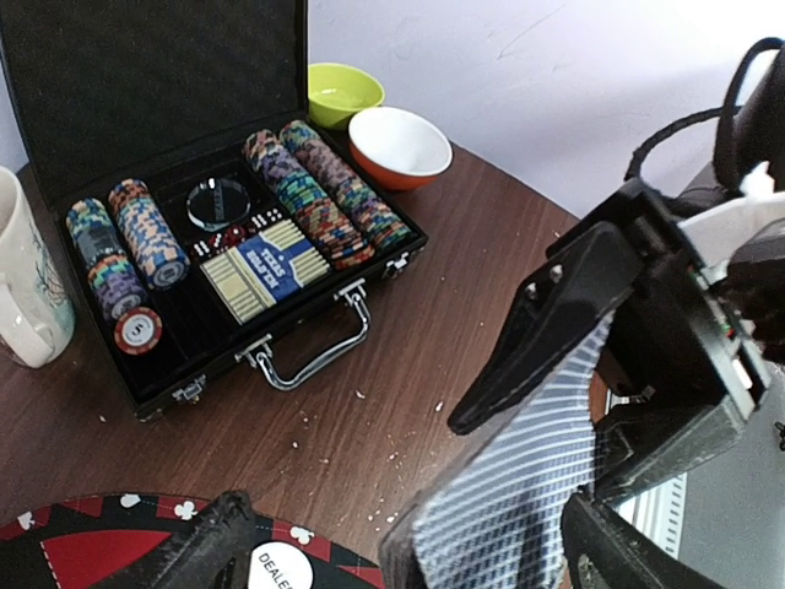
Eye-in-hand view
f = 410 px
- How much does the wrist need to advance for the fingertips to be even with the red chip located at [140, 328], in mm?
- 168 millimeters.
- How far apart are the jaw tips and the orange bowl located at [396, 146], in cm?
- 43.7 centimeters.
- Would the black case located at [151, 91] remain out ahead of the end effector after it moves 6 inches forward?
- Yep.
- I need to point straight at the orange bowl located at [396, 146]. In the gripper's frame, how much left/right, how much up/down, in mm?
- Left by 17 millimeters, up by 63 millimeters.
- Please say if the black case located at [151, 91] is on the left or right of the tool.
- Left.
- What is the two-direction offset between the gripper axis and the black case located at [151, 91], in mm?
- Left by 232 millimeters, up by 140 millimeters.
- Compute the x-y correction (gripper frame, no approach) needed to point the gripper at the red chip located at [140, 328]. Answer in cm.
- Left by 20.1 centimeters, down by 4.0 centimeters.
